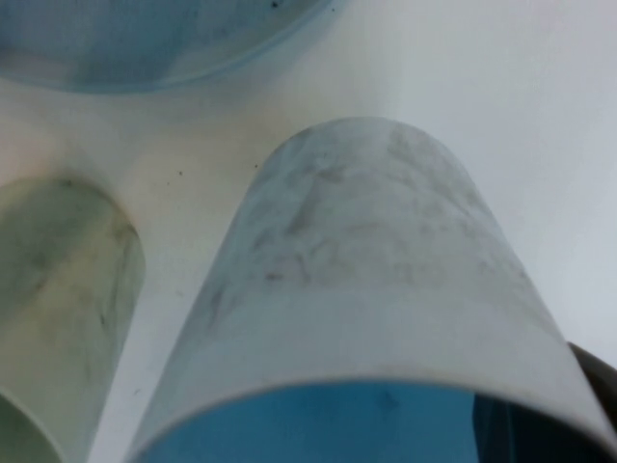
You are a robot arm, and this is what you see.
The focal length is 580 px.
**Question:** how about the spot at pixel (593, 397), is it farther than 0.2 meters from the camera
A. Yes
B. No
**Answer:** B.

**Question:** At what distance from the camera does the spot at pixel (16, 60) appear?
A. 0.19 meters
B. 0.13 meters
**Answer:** A.

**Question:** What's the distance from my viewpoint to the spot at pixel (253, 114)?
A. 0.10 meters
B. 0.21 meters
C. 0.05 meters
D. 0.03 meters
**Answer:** B.

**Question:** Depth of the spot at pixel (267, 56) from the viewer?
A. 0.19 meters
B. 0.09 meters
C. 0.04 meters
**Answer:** A.

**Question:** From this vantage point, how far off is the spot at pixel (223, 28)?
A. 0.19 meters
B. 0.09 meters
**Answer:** A.

